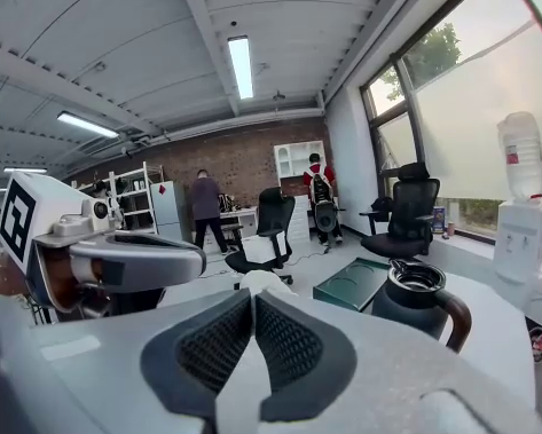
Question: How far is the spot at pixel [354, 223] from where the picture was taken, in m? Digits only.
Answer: 3.082

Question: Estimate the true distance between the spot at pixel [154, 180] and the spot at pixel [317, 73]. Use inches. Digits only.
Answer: 152.8

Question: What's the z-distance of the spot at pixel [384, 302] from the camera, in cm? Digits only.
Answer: 24.7

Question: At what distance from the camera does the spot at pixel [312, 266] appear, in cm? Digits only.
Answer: 218.9

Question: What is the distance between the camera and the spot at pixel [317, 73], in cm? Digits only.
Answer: 228.9

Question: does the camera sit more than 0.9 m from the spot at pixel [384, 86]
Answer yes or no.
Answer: Yes.

